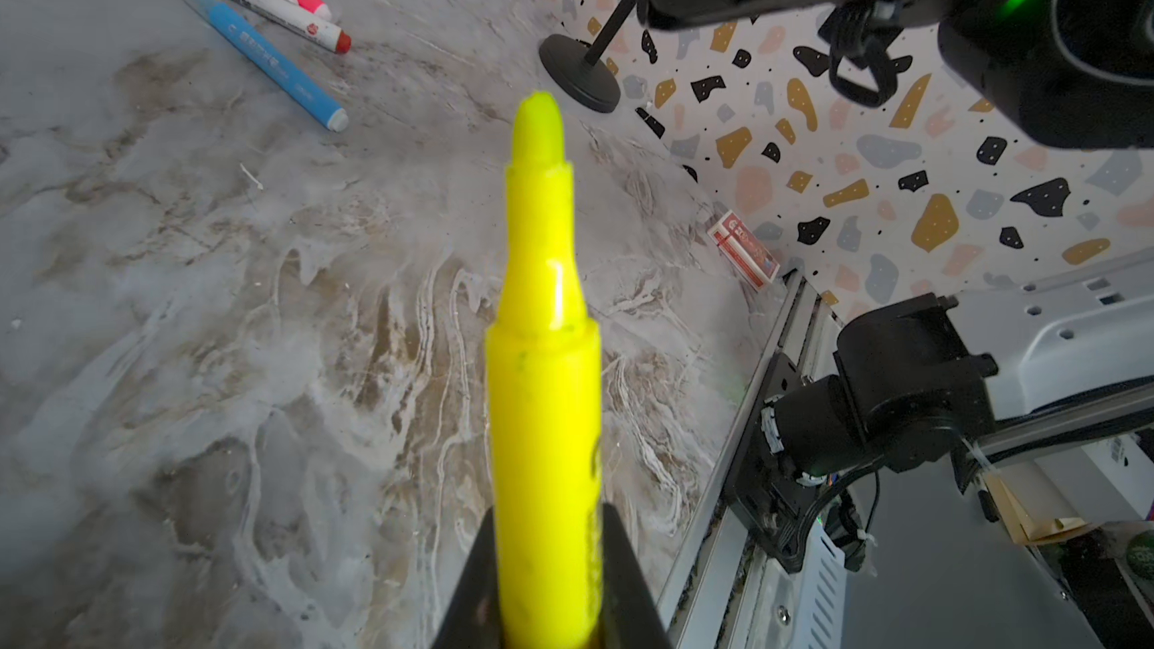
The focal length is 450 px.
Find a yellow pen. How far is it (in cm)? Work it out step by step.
Pixel: (551, 594)
Endpoints: (487, 376), (600, 375)
Apparent size = √((600 − 487)² + (376 − 375)²) = 113 px
True size ≈ 1.4 cm
Distance from the camera = focal length × true size ÷ apparent size = 450 × 1.4 ÷ 113 = 5.6 cm
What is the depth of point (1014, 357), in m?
0.263
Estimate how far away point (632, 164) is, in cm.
52.3
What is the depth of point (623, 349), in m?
0.341
